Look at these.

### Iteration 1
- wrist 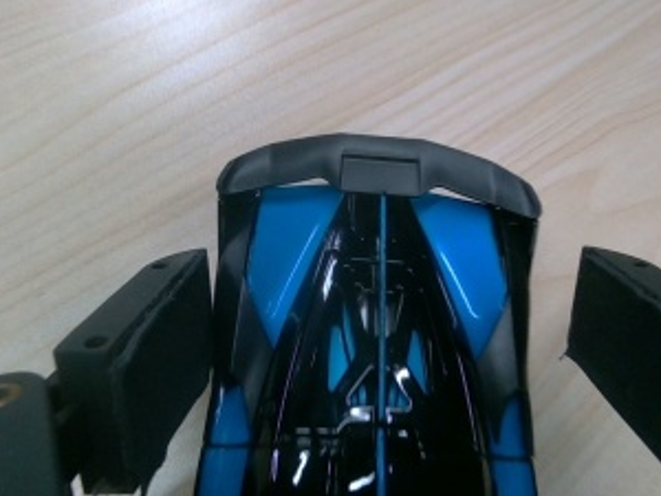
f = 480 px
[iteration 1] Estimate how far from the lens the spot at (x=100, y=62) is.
0.152 m

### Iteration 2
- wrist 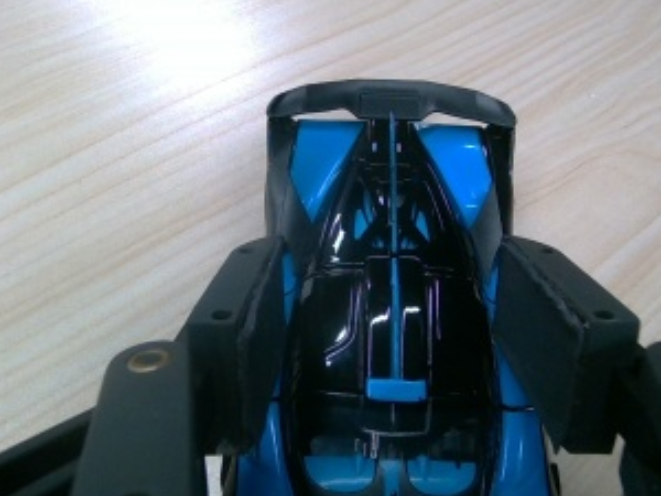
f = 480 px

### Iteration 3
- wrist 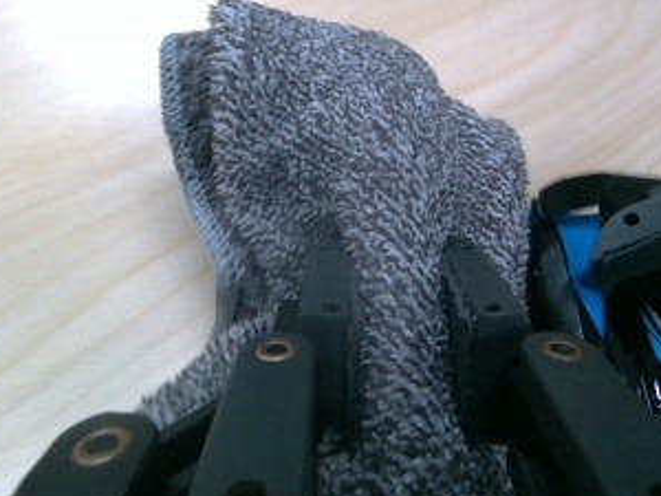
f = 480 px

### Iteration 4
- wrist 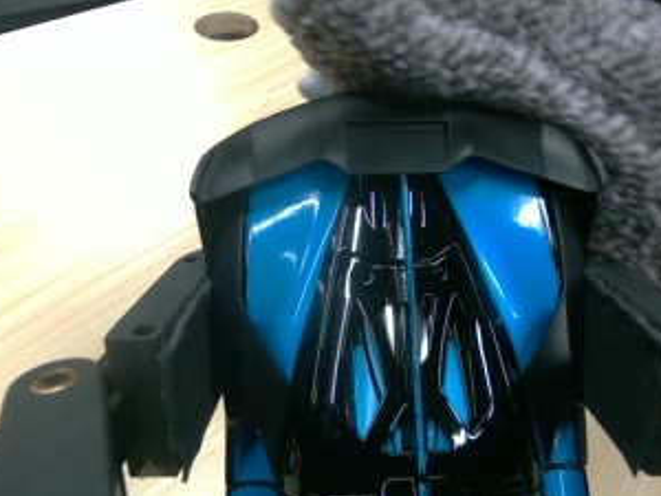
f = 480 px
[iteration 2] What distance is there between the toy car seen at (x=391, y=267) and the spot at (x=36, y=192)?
0.128 m
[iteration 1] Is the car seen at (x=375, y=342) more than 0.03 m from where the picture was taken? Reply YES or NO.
YES
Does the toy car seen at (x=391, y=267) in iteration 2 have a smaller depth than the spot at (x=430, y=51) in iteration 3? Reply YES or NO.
YES
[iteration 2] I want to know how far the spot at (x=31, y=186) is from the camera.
0.159 m
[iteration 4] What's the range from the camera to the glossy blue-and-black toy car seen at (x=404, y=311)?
0.078 m
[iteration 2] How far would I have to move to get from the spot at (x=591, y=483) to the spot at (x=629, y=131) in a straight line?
0.126 m
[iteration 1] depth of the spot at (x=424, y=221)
0.083 m
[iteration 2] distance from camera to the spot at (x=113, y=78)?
0.186 m
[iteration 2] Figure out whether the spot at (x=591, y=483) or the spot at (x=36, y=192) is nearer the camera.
the spot at (x=591, y=483)
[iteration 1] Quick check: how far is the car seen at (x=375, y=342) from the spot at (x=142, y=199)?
0.086 m
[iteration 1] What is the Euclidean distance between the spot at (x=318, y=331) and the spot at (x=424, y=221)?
0.026 m
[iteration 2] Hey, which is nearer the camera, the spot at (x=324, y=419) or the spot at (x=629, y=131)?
the spot at (x=324, y=419)
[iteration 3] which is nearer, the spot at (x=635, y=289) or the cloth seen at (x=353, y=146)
the cloth seen at (x=353, y=146)
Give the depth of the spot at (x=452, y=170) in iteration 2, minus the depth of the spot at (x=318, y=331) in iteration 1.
0.032 m
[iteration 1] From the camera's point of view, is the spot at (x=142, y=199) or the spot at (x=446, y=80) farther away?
the spot at (x=446, y=80)
